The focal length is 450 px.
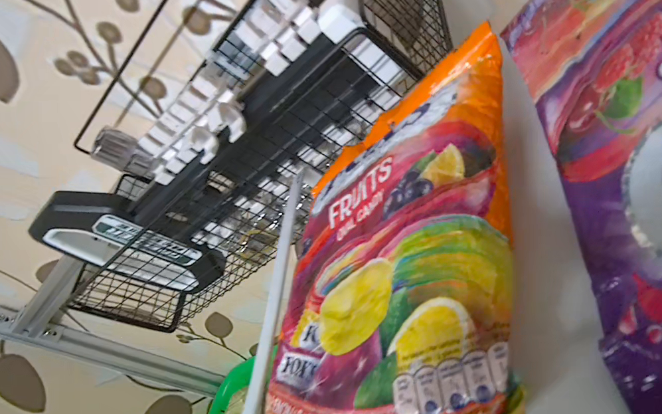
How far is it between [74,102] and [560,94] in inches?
20.33

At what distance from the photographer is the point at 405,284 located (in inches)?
5.52

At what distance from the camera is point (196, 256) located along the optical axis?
16.43 inches

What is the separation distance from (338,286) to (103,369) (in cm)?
85.9

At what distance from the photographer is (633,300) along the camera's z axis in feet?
0.287

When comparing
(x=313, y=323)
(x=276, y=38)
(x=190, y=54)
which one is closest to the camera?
(x=313, y=323)

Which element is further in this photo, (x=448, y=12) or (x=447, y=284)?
(x=448, y=12)

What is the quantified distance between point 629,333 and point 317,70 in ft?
0.679

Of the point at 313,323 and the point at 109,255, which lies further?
the point at 109,255

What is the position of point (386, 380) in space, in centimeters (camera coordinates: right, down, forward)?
(1.7, 4.9, 13.3)

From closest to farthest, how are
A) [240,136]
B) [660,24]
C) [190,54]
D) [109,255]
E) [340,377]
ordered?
1. [660,24]
2. [340,377]
3. [240,136]
4. [109,255]
5. [190,54]

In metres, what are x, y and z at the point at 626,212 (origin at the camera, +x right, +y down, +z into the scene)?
(0.071, 0.001, 0.094)

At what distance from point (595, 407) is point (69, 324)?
3.039ft

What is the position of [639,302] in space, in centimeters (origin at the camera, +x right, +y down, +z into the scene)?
(6.9, 2.0, 8.6)

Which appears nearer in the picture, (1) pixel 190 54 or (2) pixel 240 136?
(2) pixel 240 136

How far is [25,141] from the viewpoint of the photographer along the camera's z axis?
58.8cm

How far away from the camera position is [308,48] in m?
0.248

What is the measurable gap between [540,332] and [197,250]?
33.4cm

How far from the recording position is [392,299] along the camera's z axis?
5.63 inches

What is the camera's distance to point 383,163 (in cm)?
18.3

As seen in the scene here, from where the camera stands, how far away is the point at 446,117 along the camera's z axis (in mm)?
166

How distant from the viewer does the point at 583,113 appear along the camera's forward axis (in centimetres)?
11.6

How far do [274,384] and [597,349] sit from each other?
13.1cm
